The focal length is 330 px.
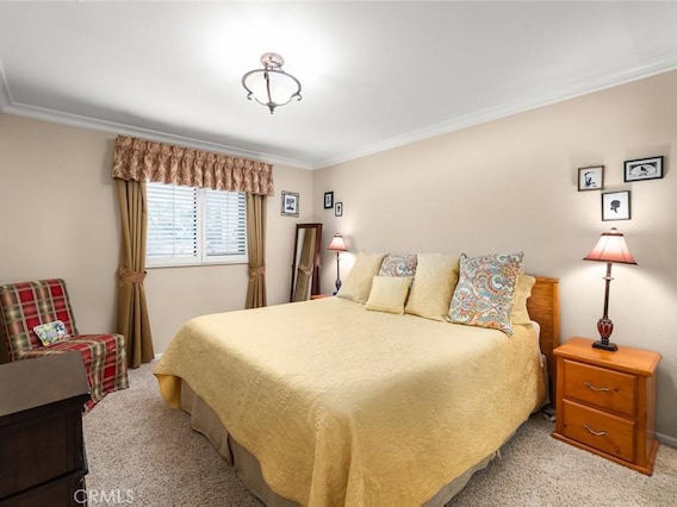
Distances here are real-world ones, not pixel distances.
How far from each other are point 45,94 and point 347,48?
8.15 ft

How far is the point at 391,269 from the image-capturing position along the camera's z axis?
3238mm

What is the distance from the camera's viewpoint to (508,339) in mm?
2198

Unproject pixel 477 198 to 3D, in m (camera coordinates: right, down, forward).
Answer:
(1.30, -0.52, 3.11)

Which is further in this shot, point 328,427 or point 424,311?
point 424,311

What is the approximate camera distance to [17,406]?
3.10 ft

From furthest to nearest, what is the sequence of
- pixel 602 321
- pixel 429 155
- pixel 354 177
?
pixel 354 177 → pixel 429 155 → pixel 602 321

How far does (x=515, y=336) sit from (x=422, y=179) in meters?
1.90

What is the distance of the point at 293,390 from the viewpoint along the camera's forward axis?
1.45m

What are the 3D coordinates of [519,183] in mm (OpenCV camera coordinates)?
(1542, -595, 2830)

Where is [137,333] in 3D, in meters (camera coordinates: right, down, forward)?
(-2.05, 0.82, 3.47)

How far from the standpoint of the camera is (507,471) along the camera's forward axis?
1.91 m

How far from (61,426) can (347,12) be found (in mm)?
2089

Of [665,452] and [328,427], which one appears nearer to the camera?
[328,427]

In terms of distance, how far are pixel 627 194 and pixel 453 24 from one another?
5.42ft

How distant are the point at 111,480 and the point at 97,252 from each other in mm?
2289

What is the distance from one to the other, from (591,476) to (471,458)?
2.75 feet

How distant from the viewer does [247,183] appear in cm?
429

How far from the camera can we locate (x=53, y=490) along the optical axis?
98cm

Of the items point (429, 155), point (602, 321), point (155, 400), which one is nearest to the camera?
point (602, 321)

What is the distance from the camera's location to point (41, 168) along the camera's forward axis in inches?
121

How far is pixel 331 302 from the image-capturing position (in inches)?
131
